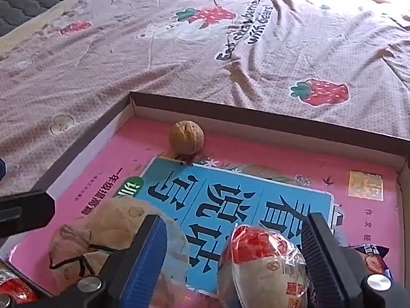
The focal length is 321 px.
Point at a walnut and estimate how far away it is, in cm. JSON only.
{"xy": [186, 137], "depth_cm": 29.2}
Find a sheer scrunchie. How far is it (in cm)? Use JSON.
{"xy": [94, 239], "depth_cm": 17.8}
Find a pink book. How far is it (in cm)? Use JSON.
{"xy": [136, 149], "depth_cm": 30.9}
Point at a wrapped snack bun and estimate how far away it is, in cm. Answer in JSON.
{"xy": [266, 285], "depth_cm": 15.3}
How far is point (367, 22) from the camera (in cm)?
54.5
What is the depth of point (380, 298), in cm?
6.9
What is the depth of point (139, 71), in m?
0.43
